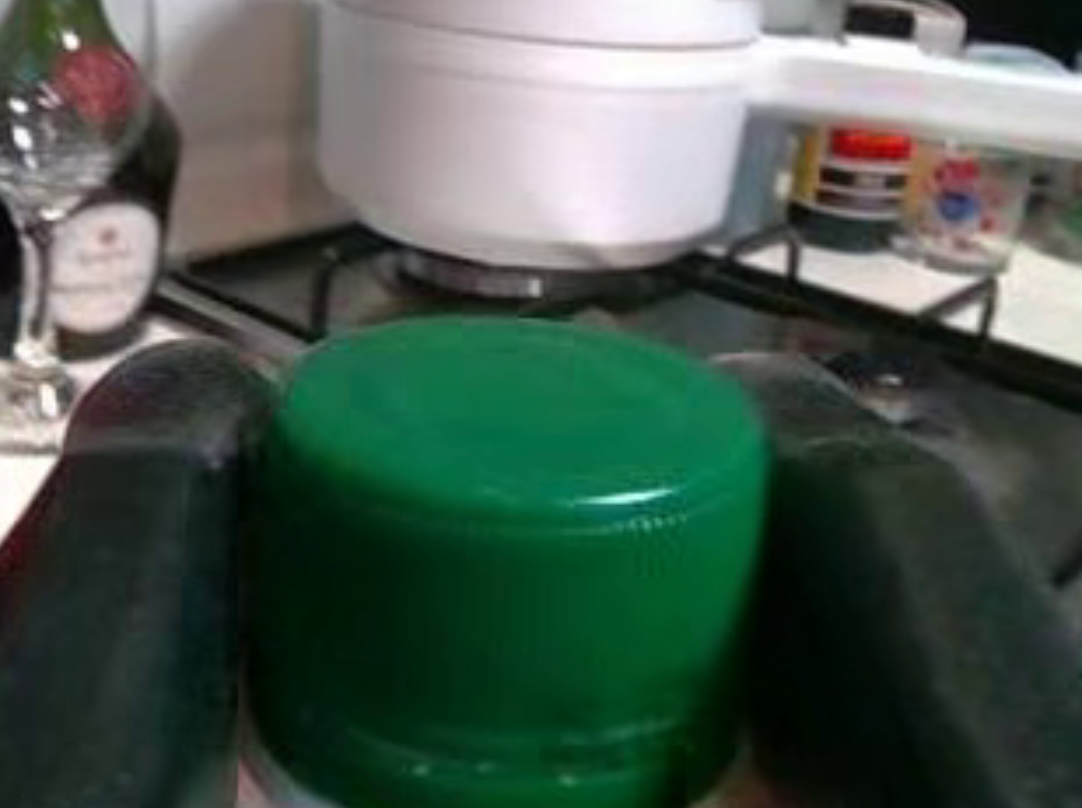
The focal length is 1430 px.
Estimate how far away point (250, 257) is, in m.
0.651
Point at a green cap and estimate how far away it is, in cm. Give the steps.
Position in the image: (509, 512)
Endpoints: (249, 556), (739, 610)
Span in the image = √((739 - 249)² + (610 - 556)²) = 493 px
Actual span ≈ 2.6 cm
Depth = focal length · actual span / span in the image = 1430 · 2.6 / 493 = 7.5 cm
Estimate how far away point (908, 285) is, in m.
0.736
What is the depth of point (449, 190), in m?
0.557
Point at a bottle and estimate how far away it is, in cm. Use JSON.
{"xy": [113, 239], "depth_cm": 52.3}
